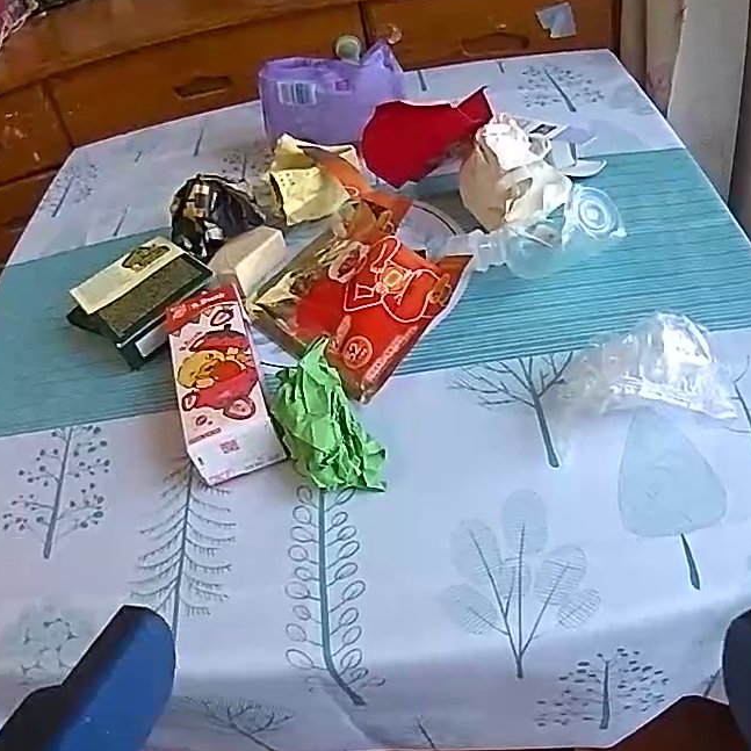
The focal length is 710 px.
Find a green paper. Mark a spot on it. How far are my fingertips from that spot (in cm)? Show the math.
Where the fingertips would meet: at (460, 610), depth ~ 12.9 cm
Green paper: at (330, 447), depth ~ 40.3 cm
Forward = object depth - fingertip depth = 40.3 - 12.9 = 27.4 cm
Right of the fingertips ~ -7.2 cm
Down from the fingertips ~ -1.7 cm
Total distance = sqrt(forward**2 + right**2 + down**2) = sqrt(27.4**2 + (-7.2)**2 + (-1.7)**2) = 28.4 cm
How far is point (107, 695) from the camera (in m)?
0.08
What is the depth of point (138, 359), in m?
0.51
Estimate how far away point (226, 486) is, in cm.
43.0
